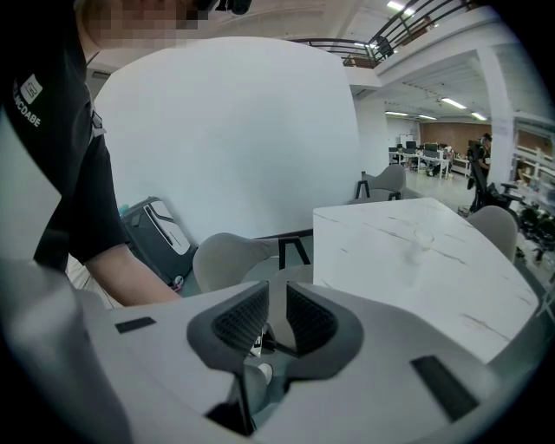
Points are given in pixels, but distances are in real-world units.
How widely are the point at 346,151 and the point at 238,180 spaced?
4.017 ft

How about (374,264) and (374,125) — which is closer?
(374,264)

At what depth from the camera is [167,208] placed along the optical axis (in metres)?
1.56

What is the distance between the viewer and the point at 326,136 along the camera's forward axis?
115.8cm

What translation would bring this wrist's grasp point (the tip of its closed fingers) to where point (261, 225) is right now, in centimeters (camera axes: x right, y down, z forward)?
(-19.7, 1.2, 153.0)

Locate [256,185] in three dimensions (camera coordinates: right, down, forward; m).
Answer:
(-0.237, -0.385, 1.411)

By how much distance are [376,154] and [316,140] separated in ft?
12.80

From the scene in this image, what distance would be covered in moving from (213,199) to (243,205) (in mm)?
379

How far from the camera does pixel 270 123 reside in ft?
3.68

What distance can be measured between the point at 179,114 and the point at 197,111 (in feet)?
0.79

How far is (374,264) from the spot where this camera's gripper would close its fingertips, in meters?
0.32

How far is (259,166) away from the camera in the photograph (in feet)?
4.33

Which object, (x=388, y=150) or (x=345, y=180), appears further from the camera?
(x=388, y=150)

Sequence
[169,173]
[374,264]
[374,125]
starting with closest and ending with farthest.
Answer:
[374,264] < [169,173] < [374,125]

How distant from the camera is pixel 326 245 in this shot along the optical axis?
400 millimetres

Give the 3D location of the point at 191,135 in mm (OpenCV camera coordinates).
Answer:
(-964, -941, 1156)

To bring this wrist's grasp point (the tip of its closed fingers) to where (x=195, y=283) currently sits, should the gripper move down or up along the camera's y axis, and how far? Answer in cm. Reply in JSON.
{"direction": "down", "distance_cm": 72.5}

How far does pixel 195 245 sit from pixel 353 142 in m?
2.52

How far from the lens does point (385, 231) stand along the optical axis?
0.38 metres

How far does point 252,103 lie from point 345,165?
1.16 m

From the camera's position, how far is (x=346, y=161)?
4.127 feet

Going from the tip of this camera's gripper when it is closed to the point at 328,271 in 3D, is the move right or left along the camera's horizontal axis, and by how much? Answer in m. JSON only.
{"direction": "right", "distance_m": 0.137}

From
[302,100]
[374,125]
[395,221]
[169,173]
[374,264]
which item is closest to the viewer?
[374,264]

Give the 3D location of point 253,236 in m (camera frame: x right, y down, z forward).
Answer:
(-0.319, 0.218, 1.714)

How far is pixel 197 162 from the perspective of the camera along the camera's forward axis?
1.30 metres

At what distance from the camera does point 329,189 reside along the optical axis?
4.613 feet

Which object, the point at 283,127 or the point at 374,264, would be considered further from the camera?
the point at 283,127
